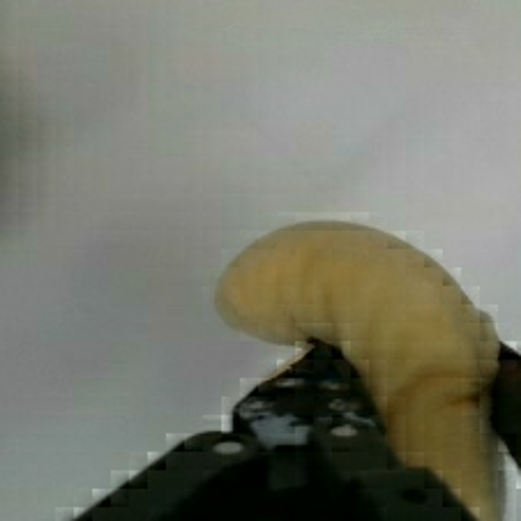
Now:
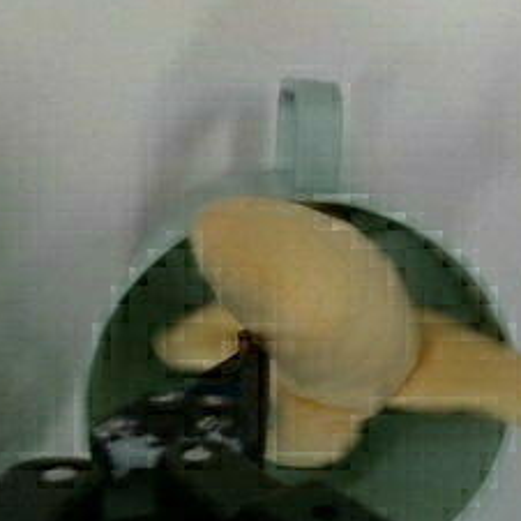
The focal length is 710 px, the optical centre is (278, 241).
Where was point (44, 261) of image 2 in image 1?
out of view
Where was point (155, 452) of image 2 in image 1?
on the gripper
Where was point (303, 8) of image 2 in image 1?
out of view
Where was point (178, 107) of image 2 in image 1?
out of view
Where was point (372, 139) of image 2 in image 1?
out of view
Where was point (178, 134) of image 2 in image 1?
out of view
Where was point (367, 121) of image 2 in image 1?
out of view
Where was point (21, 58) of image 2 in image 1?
out of view
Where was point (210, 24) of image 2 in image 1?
out of view
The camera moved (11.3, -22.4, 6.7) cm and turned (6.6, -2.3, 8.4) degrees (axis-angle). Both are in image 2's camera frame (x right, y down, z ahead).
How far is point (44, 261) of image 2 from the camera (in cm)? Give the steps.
Match in image 1: out of view, so can't triangulate
Estimated depth ≈ 26.7 cm
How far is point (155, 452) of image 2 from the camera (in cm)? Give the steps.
Match in image 1: it moves with the camera, so can't triangulate
Estimated depth ≈ 10.7 cm
